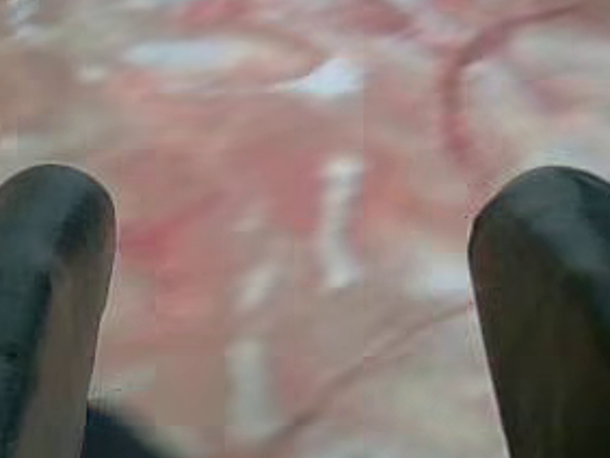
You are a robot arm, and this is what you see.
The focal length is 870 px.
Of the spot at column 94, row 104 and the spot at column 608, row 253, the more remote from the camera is the spot at column 94, row 104.
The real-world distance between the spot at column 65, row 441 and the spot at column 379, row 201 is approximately 228 mm.
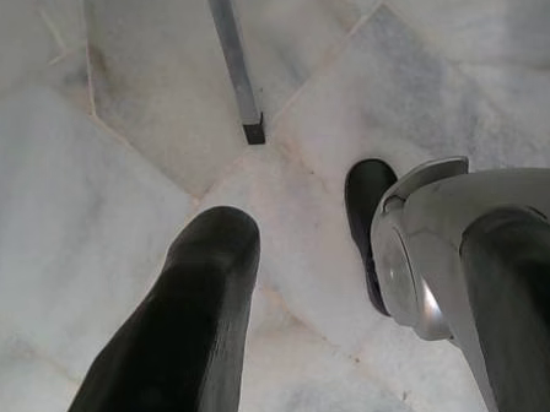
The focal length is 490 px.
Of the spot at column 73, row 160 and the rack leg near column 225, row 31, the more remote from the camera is the spot at column 73, row 160.
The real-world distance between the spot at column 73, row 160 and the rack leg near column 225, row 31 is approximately 278 mm.
